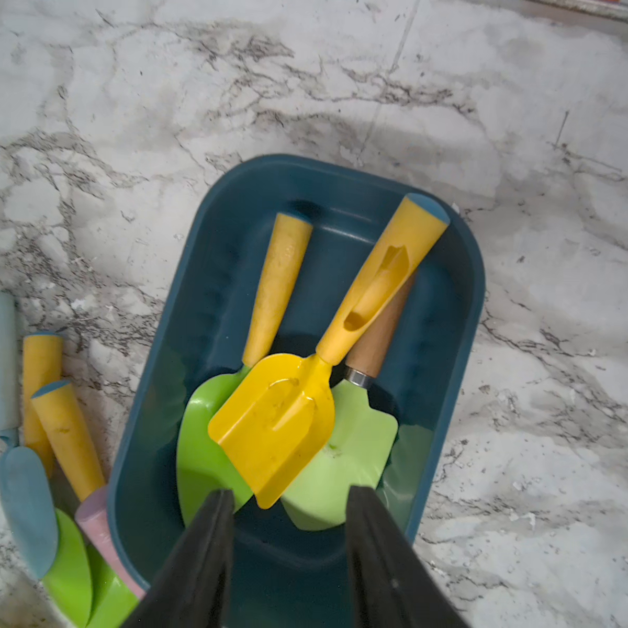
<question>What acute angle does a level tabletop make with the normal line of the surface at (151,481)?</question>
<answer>14°</answer>
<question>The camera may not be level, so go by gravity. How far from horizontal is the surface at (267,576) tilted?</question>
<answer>82°</answer>
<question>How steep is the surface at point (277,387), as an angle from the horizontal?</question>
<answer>7°</answer>
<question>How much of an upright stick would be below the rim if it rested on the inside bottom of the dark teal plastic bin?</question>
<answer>6.2 cm</answer>
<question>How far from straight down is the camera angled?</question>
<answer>5°</answer>
